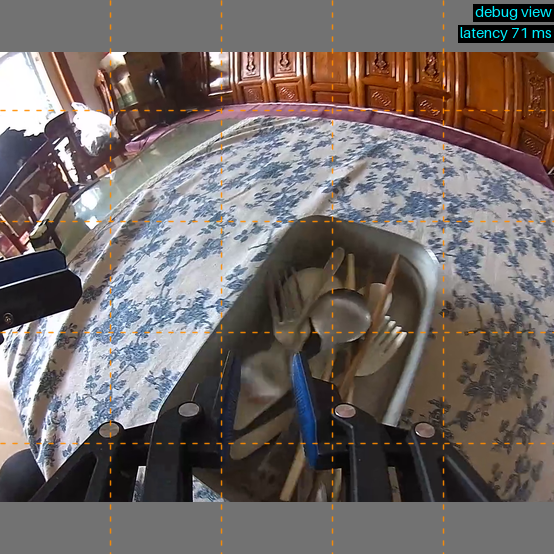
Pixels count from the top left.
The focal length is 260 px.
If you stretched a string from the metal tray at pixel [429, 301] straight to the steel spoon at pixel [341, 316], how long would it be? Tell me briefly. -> approx 65 millimetres
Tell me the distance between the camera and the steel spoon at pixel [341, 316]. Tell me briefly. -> The depth is 184 millimetres.
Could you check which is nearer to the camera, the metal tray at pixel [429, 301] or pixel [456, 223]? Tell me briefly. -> Pretty sure it's the metal tray at pixel [429, 301].
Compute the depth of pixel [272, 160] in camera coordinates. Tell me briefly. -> That's 423 millimetres.
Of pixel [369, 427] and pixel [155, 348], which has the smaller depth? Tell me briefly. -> It's pixel [369, 427].
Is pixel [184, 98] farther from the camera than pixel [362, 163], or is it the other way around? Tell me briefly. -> Pixel [184, 98], it's more distant.
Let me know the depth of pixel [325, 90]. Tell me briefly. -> Roughly 1019 millimetres from the viewpoint.
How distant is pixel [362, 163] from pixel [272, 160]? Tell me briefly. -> Around 152 millimetres, point to point.
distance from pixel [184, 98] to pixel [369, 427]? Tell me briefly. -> The distance is about 1992 millimetres.
